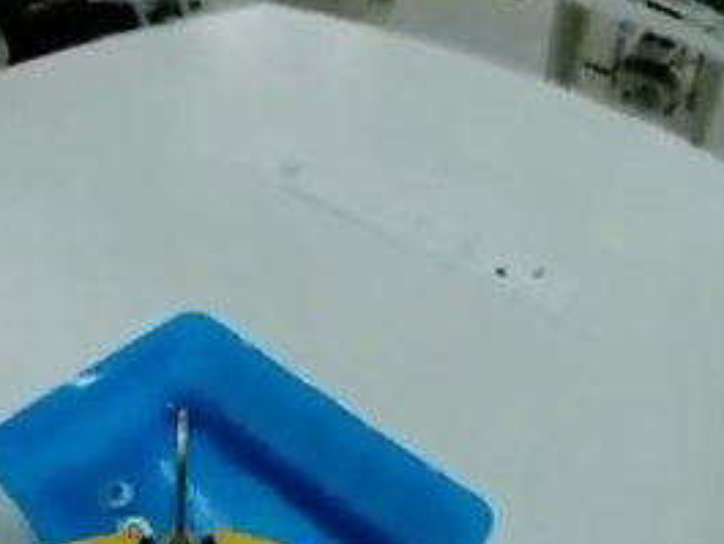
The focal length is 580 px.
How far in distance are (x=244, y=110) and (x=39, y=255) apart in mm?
306

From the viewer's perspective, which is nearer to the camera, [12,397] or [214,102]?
[12,397]

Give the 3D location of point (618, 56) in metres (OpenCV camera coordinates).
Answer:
(1.927, -1.433, 3.634)

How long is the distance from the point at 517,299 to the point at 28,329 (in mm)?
322

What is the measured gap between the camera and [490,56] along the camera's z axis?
2449mm

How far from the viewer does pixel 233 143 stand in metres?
0.523

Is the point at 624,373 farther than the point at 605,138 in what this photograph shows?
No

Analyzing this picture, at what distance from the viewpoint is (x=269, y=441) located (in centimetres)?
26.0

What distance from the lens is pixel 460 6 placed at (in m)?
2.389

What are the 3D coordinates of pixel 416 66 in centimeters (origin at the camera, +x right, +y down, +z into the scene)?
(9.2, -29.0, 80.5)

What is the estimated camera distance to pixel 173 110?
571 mm

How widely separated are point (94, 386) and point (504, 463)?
0.208 metres

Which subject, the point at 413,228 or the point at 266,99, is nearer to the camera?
the point at 413,228

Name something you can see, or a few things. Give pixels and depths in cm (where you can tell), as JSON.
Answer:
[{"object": "open blue container", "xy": [345, 474], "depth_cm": 24.1}, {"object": "tweezers", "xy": [181, 474]}]

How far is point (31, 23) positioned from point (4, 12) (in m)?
0.198

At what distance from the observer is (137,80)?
24.97 inches

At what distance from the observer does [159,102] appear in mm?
583

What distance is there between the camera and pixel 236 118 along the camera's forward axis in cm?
56.8
